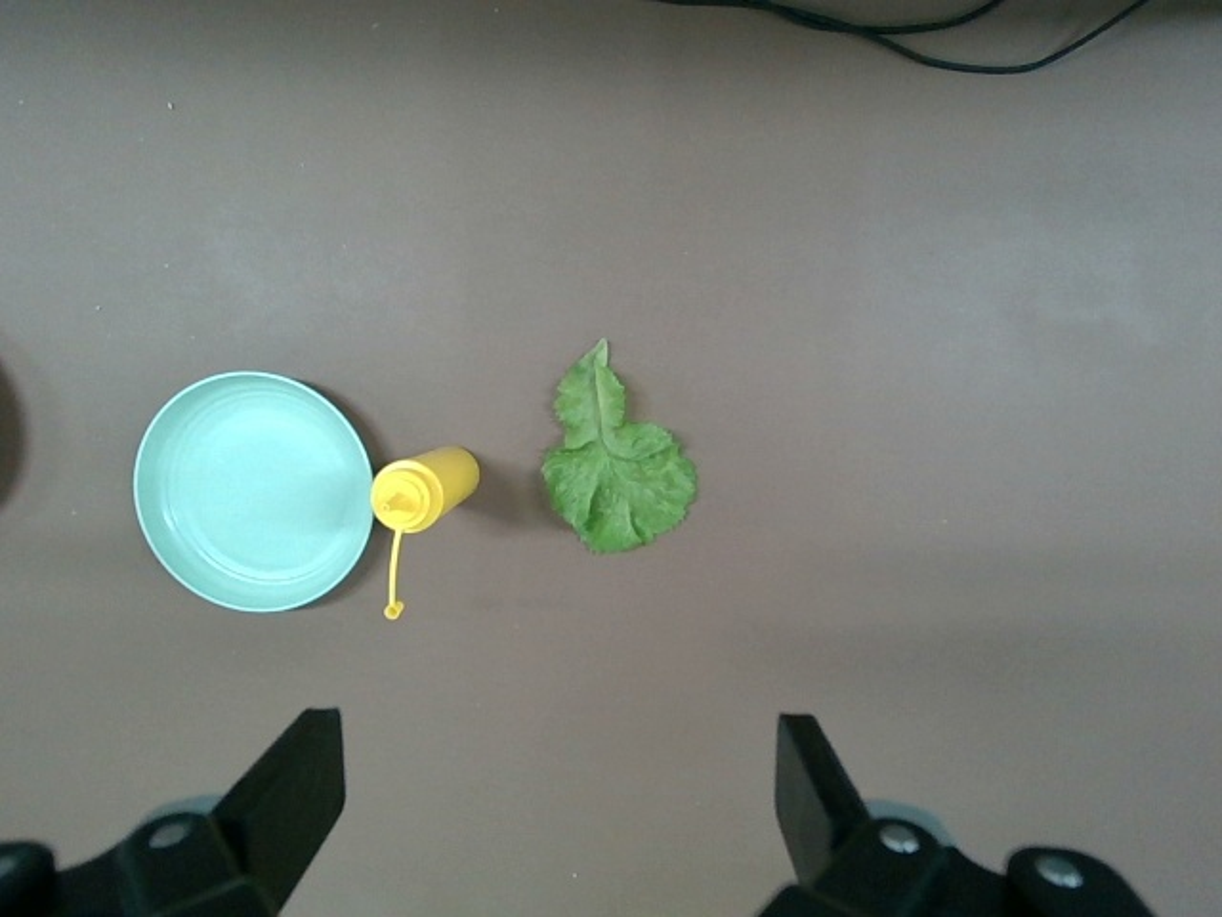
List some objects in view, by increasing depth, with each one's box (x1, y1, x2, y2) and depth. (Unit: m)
- yellow squeeze bottle: [370, 447, 479, 621], 0.466 m
- green leaf: [542, 340, 697, 552], 0.605 m
- turquoise plate: [134, 373, 372, 611], 0.616 m

